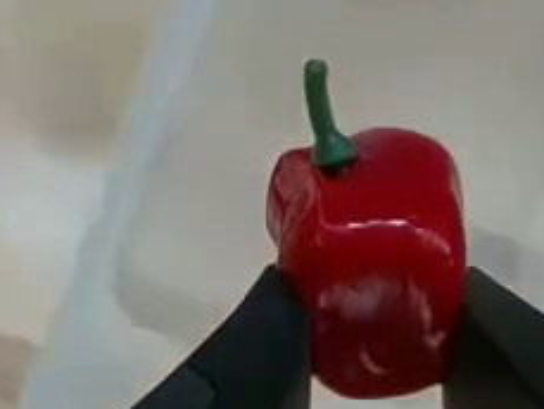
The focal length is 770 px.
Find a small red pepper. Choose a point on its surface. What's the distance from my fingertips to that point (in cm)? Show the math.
Where the fingertips would meet: at (392, 310), depth: about 10.9 cm
Small red pepper: at (369, 258), depth: about 8.9 cm
Forward = object depth - fingertip depth = 8.9 - 10.9 = -2.0 cm
Right of the fingertips: about -0.5 cm
Down from the fingertips: about -0.9 cm
Straight-line distance = sqrt(forward^2 + right^2 + down^2) = sqrt((-2.0)^2 + (-0.5)^2 + (-0.9)^2) = 2.2 cm
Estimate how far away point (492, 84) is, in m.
0.22
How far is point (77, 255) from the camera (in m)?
0.21
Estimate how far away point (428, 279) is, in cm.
9.1
